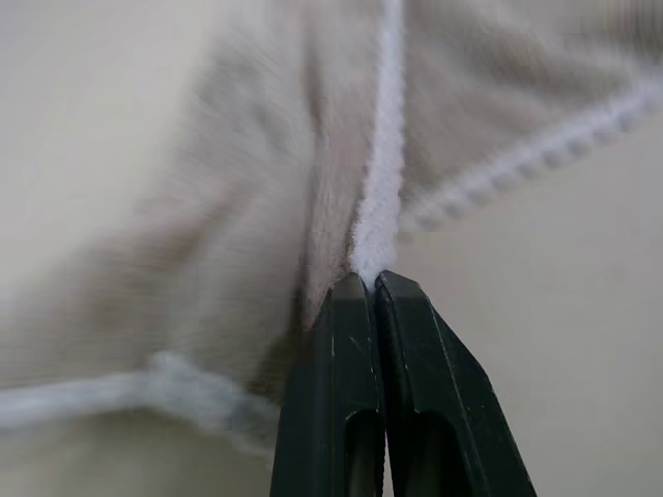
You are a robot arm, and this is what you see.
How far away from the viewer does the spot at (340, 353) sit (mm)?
65 mm
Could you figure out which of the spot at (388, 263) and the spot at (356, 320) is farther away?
The spot at (388, 263)
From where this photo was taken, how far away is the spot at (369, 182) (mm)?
115 mm
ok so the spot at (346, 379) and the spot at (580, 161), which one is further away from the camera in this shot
The spot at (580, 161)
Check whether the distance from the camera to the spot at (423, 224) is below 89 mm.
Nope
